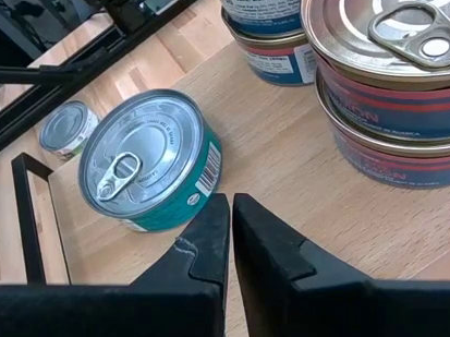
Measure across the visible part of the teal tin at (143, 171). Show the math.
Real size ≈ 8.0 cm
Edges: (103, 213), (201, 114)
Size in pixels = √((201 − 103)² + (213 − 114)²) = 139 px
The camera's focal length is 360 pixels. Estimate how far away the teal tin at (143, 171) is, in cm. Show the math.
Depth = focal length × real size / size in pixels = 360 × 8.0 / 139 = 20.7 cm
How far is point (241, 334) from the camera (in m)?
0.168
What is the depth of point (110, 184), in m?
0.207
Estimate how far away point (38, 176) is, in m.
0.262
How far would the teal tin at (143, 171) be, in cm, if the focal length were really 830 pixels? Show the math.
Depth = focal length × real size / size in pixels = 830 × 8.0 / 139 = 47.8 cm
